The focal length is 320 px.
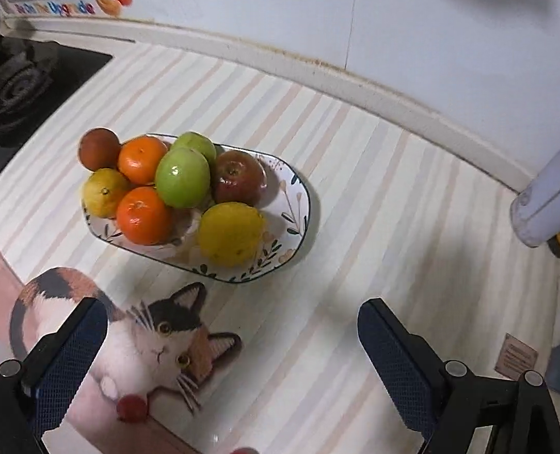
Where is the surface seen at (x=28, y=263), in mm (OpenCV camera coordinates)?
(-332, 55, 327)

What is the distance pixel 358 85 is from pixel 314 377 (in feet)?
1.207

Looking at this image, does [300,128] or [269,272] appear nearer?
[269,272]

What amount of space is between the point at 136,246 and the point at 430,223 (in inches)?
13.45

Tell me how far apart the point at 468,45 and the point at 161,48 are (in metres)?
0.517

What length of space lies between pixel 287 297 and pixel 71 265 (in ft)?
0.862

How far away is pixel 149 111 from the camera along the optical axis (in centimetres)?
43.4

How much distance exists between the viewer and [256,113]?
16.87 inches

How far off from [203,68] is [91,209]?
30.9 centimetres

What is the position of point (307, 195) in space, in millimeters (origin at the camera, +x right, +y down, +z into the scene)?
(29, -33, 339)

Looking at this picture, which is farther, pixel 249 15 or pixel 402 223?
pixel 249 15

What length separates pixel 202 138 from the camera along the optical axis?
34.0 cm

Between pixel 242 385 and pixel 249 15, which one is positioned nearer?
pixel 242 385

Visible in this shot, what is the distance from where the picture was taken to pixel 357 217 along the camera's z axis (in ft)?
1.192

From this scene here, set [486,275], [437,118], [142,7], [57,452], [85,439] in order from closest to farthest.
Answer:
[85,439]
[486,275]
[437,118]
[142,7]
[57,452]

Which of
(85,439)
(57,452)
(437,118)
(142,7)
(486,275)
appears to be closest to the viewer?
(85,439)

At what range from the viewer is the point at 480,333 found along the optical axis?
0.305 m

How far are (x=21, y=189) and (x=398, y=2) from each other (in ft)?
1.917

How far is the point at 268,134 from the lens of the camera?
412 millimetres

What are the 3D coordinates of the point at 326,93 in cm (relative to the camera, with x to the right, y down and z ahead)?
(7.4, -19.7, 44.3)

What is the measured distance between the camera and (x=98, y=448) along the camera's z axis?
0.795 ft

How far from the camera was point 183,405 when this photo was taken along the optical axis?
27.4 centimetres

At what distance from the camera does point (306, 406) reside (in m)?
0.278
